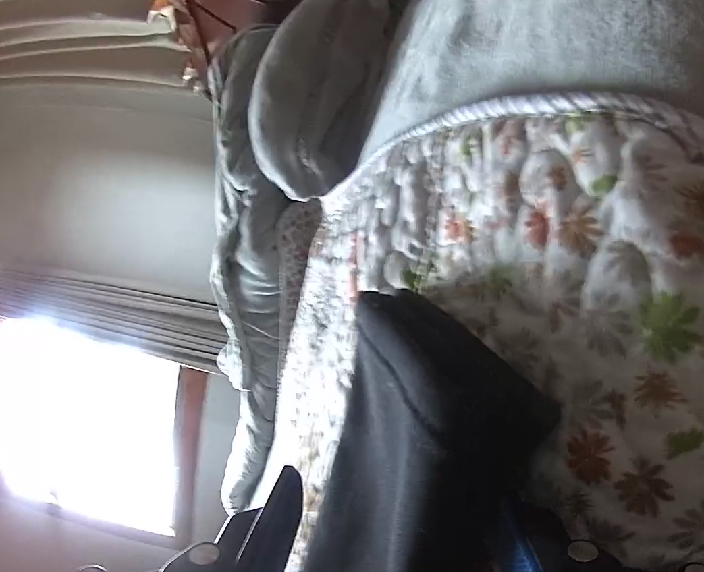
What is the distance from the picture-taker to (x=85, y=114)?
6.913ft

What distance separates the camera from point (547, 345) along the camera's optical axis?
10.4 centimetres

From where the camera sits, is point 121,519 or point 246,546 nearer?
point 246,546

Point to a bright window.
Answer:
(80, 421)

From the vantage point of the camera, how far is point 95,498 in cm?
222.8

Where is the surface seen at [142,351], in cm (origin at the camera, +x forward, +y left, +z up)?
(202.5, 114.2, -30.2)

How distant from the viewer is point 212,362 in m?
2.10

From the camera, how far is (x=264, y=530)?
78 mm

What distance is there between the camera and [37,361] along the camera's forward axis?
2.13m

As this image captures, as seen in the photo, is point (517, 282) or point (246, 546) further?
point (517, 282)

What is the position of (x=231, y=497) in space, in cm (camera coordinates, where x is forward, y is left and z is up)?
(154.5, 53.3, -87.1)

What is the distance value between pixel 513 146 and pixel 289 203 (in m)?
0.67

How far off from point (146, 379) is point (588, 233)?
2.63m

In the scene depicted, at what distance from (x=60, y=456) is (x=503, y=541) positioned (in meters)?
3.15

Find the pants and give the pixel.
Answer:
(391, 515)

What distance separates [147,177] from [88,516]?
228.8cm

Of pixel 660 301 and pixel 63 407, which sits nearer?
pixel 660 301

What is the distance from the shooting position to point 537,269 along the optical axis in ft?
0.36

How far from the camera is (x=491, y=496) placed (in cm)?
9.3
